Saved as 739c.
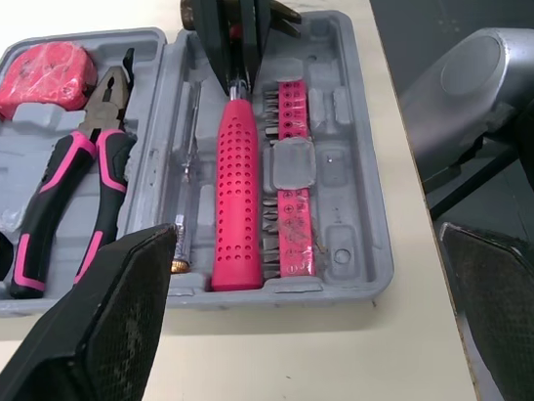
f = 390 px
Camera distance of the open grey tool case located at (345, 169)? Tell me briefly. The depth is 8.3 inches.
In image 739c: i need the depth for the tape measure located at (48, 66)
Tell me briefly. 10.5 inches or so.
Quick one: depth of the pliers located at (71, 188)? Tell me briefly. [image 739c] Estimated at 8.7 inches.
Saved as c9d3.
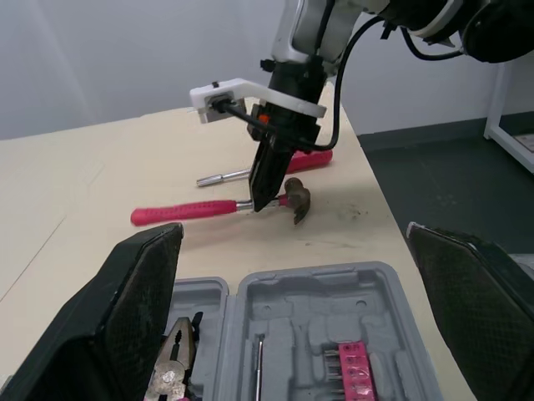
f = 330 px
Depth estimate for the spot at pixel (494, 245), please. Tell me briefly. That's 2.9 inches.
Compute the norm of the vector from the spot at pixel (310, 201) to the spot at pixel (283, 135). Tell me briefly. 4.0 inches
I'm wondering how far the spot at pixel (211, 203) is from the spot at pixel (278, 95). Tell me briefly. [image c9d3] roughly 5.3 inches
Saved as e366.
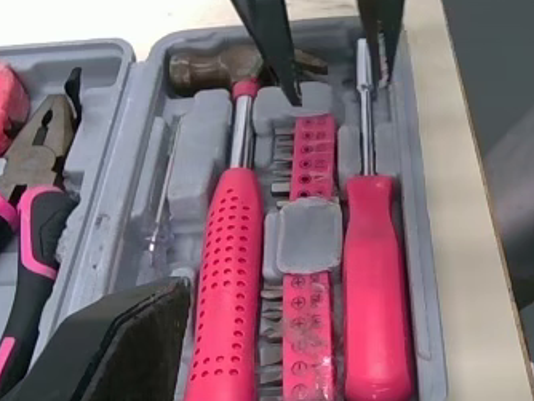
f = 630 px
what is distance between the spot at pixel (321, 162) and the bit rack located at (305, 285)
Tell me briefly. Around 2.2 inches, point to point.
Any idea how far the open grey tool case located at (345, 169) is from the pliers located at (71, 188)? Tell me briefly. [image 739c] About 6.1 inches.
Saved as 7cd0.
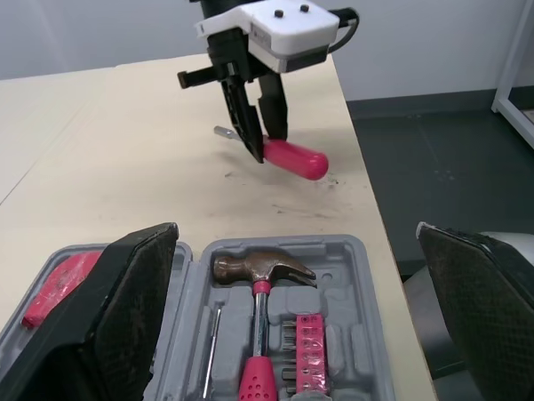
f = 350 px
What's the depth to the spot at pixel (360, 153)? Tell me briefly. That's 14.1 inches.
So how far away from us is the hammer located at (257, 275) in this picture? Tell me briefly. 9.6 inches from the camera.
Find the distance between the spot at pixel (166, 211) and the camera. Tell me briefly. 12.9 inches, roughly.
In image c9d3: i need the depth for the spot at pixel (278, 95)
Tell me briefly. 10.3 inches from the camera.
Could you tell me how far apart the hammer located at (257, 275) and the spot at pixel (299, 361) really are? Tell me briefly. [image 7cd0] Roughly 2.6 inches in a straight line.
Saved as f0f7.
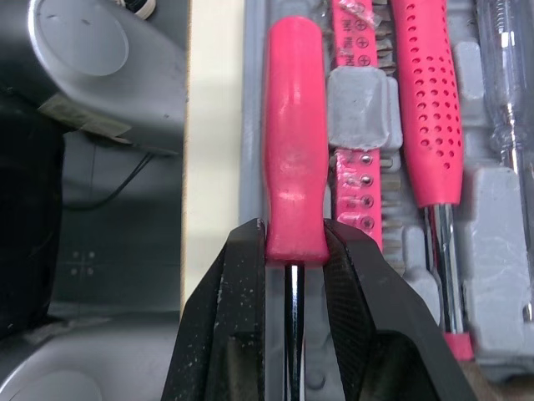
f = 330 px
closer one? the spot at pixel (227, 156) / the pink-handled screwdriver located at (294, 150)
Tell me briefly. Looks like the pink-handled screwdriver located at (294, 150).
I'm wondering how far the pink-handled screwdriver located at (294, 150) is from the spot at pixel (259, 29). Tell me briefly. Around 2.6 inches, point to point.
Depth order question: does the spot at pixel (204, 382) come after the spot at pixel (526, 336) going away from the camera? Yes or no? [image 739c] yes
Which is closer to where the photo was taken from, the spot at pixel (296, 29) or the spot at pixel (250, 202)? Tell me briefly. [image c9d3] Should be the spot at pixel (296, 29).
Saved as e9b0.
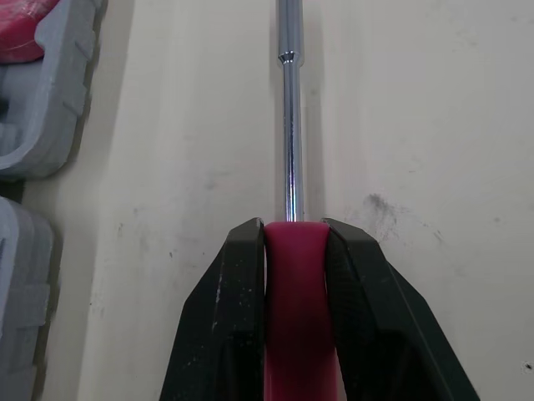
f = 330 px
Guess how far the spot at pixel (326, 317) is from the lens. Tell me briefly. Close to 3.3 inches.
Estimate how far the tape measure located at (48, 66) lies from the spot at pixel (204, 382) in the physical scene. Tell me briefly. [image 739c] Straight line: 9.2 inches.
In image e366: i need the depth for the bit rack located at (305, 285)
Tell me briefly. About 8.3 inches from the camera.
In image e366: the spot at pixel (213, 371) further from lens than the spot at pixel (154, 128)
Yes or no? no
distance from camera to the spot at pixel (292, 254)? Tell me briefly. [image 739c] I'd estimate 7.2 inches.
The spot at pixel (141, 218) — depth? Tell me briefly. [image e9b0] It's roughly 4.5 inches from the lens.
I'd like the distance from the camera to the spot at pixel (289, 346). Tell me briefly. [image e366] Roughly 7.9 inches.
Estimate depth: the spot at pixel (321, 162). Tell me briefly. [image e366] Its depth is about 9.7 inches.
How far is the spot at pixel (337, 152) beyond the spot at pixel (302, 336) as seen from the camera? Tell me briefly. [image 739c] Roughly 1.6 inches.
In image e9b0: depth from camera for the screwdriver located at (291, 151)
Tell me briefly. About 4.1 inches from the camera.
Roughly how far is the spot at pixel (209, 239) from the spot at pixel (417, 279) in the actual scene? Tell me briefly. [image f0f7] Just about 3.1 inches.
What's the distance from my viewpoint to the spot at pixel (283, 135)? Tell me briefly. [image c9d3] 10.7 inches or so.
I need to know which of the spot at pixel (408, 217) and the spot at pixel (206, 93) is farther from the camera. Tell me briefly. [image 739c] the spot at pixel (206, 93)
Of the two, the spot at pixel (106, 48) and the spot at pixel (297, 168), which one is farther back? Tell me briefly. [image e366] It's the spot at pixel (106, 48).
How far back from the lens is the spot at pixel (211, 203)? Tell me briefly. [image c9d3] The spot at pixel (211, 203) sits about 13.4 inches away.
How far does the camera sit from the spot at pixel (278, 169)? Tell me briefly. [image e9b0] Looks like 4.5 inches.
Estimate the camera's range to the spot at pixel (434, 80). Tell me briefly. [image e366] Depth: 11.2 inches.
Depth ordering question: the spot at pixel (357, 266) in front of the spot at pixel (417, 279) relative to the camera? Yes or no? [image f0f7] yes
